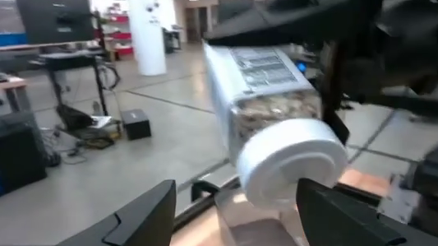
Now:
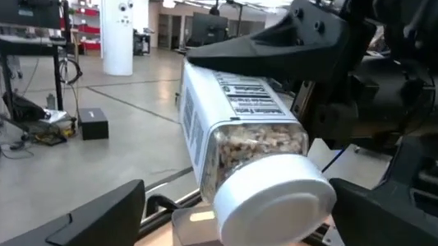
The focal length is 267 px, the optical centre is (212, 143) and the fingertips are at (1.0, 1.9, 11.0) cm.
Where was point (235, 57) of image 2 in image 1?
[249, 30]
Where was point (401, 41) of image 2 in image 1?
out of view
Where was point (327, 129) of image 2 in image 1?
[354, 87]
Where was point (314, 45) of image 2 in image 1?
[329, 2]
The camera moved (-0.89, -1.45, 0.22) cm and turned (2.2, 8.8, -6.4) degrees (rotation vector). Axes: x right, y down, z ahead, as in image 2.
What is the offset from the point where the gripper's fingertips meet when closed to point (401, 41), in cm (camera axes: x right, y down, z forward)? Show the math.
Match in image 1: out of view, so can't triangulate
Estimated depth ≈ 18.7 cm
Right of the camera ≈ 13.4 cm
Down from the camera ≈ -7.2 cm
Offset = (right, down, depth) − fingertips = (13.4, -7.2, 18.7) − (1.0, 1.9, 11.0) = (12.4, -9.1, 7.7) cm
Is that point where the fingertips would close? no
